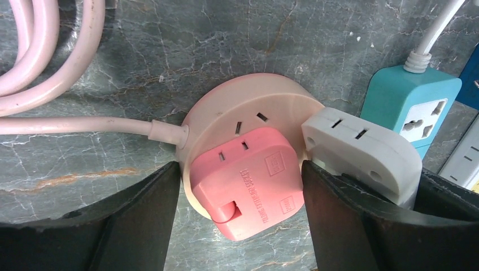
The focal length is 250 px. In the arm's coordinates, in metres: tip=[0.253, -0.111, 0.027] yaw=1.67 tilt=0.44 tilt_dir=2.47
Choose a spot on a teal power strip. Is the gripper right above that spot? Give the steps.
Teal power strip: at (409, 98)
Where the gripper would land: (240, 166)
Error right in the picture ≈ 0.109 m
Error up in the picture ≈ 0.034 m
Picture right, in the arm's axes = (cos(yaw), sin(yaw)) = (cos(1.67), sin(1.67)) = (-0.099, 0.995)
Picture up, in the arm's axes = (-sin(yaw), cos(yaw)) = (-0.995, -0.099)
Move = error right × picture right + error up × picture up = 0.109 × (-0.099, 0.995) + 0.034 × (-0.995, -0.099) = (-0.045, 0.105) m
New position = tip + move = (0.253, -0.111) + (-0.045, 0.105) = (0.208, -0.006) m
Length of the move = √((-0.045)² + 0.105²) = 0.114 m
Lined up (within 0.02 m)? 0.114 ≥ 0.02, so no
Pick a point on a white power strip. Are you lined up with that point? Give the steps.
White power strip: at (460, 170)
Where the gripper would land: (240, 166)
Error right in the picture ≈ 0.254 m
Error up in the picture ≈ -0.080 m
Picture right, in the arm's axes = (cos(yaw), sin(yaw)) = (cos(1.67), sin(1.67)) = (-0.099, 0.995)
Picture up, in the arm's axes = (-sin(yaw), cos(yaw)) = (-0.995, -0.099)
Move = error right × picture right + error up × picture up = 0.254 × (-0.099, 0.995) + (-0.080) × (-0.995, -0.099) = (0.054, 0.261) m
New position = tip + move = (0.253, -0.111) + (0.054, 0.261) = (0.307, 0.150) m
Length of the move = √(0.054² + 0.261²) = 0.267 m
Lined up (within 0.02 m)? 0.267 ≥ 0.02, so no
